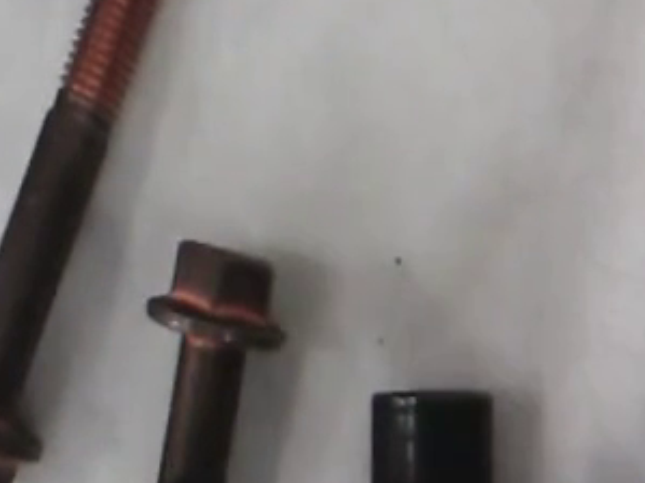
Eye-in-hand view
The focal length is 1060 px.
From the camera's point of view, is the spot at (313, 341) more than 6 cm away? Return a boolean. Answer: True
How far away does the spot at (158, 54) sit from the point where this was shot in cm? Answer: Approx. 15.1 cm.
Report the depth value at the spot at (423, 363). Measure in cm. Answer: Approx. 14.4 cm.
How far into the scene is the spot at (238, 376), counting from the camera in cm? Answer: Approx. 13.8 cm.
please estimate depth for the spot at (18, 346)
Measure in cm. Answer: Approx. 14.2 cm.
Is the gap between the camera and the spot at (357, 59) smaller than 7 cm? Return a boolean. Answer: False
